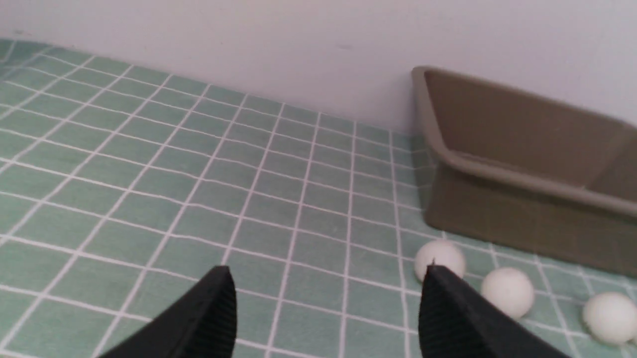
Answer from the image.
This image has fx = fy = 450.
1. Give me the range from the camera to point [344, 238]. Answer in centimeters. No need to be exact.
39 centimeters
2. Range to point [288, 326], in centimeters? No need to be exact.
31 centimeters
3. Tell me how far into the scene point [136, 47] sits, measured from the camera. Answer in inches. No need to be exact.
22 inches
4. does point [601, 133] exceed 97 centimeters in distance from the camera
nope
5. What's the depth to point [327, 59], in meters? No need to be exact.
0.56 meters
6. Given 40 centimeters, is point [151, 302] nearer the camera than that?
yep
